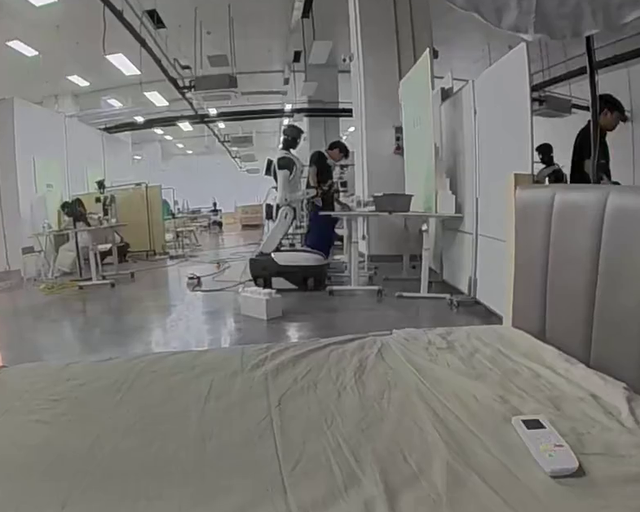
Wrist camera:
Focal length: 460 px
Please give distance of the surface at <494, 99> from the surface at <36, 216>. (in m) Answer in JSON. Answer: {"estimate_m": 5.85}
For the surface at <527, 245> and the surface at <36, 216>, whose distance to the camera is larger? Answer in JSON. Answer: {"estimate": "surface at <36, 216>"}
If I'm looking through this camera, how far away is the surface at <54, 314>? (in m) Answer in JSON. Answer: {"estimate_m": 3.89}
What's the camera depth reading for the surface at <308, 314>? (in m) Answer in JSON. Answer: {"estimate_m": 3.42}
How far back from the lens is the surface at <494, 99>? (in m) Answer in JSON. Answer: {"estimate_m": 3.04}
